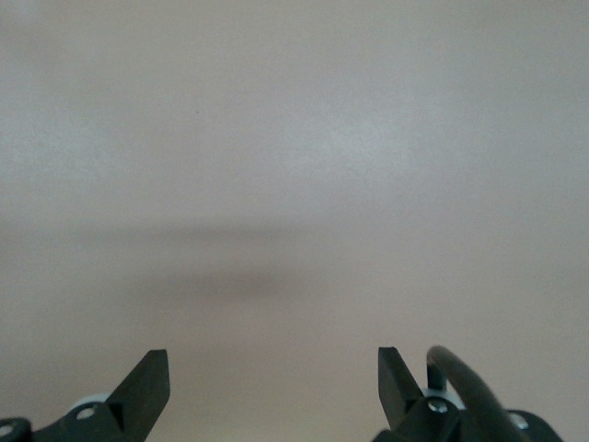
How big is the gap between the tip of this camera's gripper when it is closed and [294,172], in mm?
445

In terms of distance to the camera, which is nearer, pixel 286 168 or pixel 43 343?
pixel 286 168

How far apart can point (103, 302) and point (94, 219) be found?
146mm

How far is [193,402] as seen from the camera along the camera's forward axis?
0.64 m

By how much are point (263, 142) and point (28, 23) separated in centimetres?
41.3

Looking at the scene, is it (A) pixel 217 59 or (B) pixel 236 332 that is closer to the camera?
(A) pixel 217 59

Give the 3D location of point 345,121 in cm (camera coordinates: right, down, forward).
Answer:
(7.9, -16.3, 57.4)

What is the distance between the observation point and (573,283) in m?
0.60

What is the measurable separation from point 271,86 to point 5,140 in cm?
44.7

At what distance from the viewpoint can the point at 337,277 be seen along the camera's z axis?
0.61 m

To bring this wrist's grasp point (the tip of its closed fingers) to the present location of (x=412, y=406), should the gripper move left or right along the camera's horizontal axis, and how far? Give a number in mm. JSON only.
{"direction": "right", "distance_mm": 48}

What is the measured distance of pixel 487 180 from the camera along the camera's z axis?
58.3 centimetres

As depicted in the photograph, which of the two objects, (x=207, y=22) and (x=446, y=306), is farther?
(x=446, y=306)

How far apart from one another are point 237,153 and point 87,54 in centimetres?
28.5

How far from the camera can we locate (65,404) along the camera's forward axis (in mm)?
641

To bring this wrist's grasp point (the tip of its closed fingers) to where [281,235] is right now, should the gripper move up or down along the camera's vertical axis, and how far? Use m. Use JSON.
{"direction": "up", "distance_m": 0.038}

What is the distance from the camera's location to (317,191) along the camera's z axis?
0.59m

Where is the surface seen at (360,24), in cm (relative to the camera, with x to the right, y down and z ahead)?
(9.9, -31.0, 55.3)

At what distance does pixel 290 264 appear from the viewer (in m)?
0.61

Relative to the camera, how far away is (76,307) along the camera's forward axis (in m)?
0.62

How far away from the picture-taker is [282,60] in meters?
0.56

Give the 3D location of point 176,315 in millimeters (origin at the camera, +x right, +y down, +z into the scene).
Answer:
(-210, 162, 619)

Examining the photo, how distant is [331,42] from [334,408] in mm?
625

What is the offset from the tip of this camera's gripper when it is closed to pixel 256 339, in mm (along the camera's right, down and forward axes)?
(-60, 145, 460)

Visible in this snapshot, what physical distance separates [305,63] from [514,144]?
36.4 centimetres
